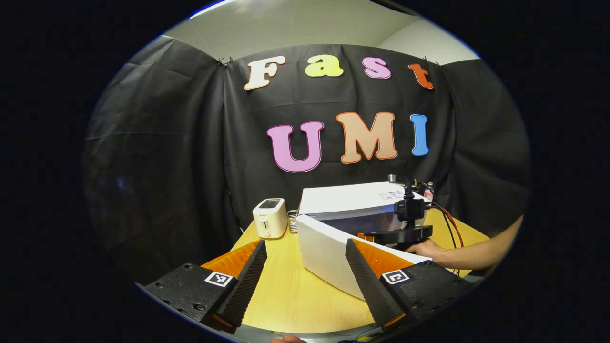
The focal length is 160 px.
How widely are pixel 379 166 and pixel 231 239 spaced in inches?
38.84

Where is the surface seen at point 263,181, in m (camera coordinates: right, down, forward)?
(-0.226, 0.041, 0.820)

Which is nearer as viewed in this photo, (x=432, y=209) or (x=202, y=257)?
(x=202, y=257)

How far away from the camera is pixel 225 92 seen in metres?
0.745

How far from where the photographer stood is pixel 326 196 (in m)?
0.509

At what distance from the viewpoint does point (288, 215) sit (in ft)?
2.596

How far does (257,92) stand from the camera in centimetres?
74.2

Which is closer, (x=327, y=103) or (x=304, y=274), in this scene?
(x=304, y=274)

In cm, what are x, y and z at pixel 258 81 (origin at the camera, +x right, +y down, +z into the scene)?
(-28.1, -64.3, 73.5)

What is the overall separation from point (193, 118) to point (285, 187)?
2.198 feet

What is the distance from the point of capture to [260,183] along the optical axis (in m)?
0.822

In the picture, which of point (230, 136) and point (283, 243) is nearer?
point (283, 243)

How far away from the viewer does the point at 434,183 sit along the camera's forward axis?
0.751 metres

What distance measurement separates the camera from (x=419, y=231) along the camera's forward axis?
0.218 metres

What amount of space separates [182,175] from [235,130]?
0.415m

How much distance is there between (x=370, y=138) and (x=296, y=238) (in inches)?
26.34

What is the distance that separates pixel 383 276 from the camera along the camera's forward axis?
64 millimetres
